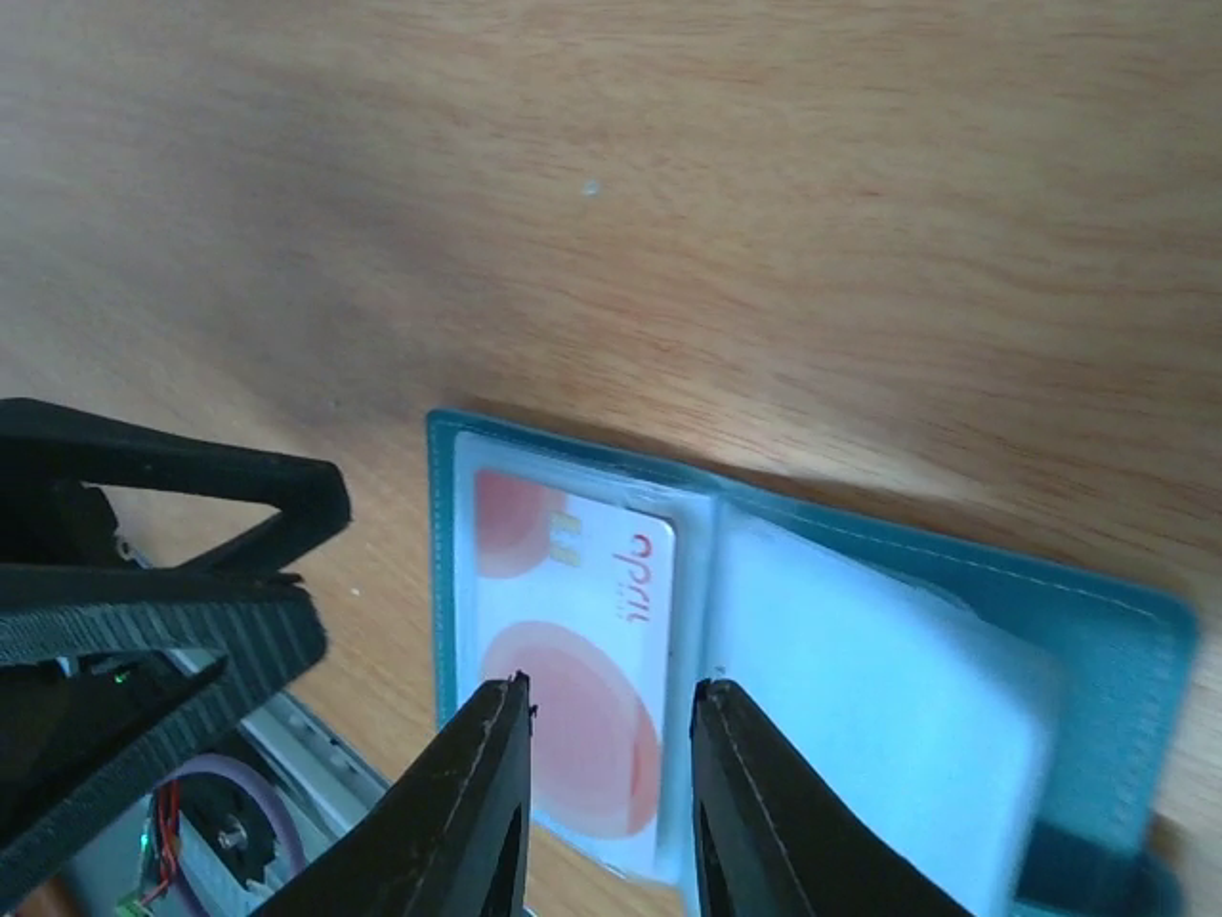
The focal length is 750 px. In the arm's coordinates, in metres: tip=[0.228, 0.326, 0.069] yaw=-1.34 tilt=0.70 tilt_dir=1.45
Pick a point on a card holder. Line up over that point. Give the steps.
Card holder: pixel (1104, 644)
Spot straight below the gripper: (777, 600)
Gap right in the image ≈ 0.047 m
Gap up in the image ≈ 0.001 m
Image right, in the arm's axes = (cos(yaw), sin(yaw)) = (cos(-1.34), sin(-1.34)) = (0.229, -0.973)
Image up, in the arm's axes = (-sin(yaw), cos(yaw)) = (0.973, 0.229)
Move = gap right × image right + gap up × image up = 0.047 × (0.229, -0.973) + 0.001 × (0.973, 0.229) = (0.012, -0.046) m
Target = tip + move = (0.228, 0.326) + (0.012, -0.046) = (0.240, 0.280) m
Length of the move = √(0.012² + (-0.046)²) = 0.048 m
Lined up before moving (within 0.02 m)? 0.048 ≥ 0.02, so no
